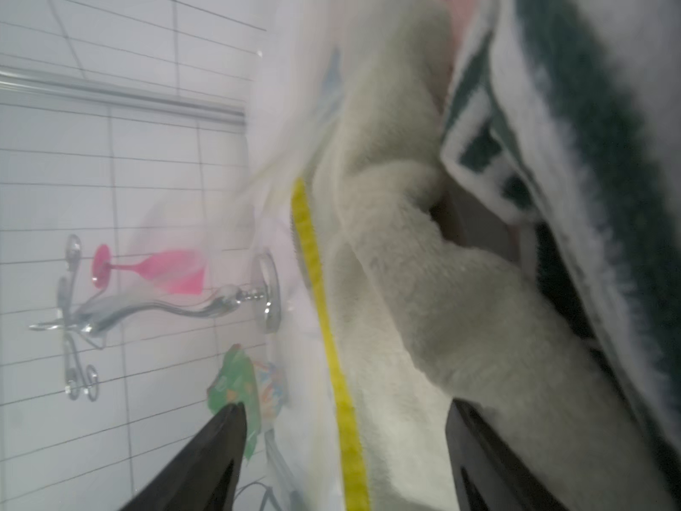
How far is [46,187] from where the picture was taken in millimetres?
553

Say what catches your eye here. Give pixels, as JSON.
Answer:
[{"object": "striped towel", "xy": [590, 177]}, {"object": "cream towel", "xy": [436, 310]}, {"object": "green snack packet", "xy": [237, 384]}]

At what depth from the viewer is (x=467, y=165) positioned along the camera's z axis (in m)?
0.089

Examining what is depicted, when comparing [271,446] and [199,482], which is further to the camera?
[271,446]

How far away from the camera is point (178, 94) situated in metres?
0.640

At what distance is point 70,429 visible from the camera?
52.7 cm

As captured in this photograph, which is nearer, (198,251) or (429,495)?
(429,495)

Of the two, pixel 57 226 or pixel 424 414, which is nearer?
pixel 424 414

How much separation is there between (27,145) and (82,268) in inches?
9.24

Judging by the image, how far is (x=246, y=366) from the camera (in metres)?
0.480

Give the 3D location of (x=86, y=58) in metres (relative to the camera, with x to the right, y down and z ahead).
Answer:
(-0.459, -0.331, 0.527)

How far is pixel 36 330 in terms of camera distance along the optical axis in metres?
0.517

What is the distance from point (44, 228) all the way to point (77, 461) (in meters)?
0.400

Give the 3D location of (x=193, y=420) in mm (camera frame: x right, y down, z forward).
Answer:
(-311, 326, 613)

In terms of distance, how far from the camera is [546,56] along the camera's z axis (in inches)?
2.07

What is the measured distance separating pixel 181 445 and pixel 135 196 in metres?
0.494

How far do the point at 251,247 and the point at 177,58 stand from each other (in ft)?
1.239

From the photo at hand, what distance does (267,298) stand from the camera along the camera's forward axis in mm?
539
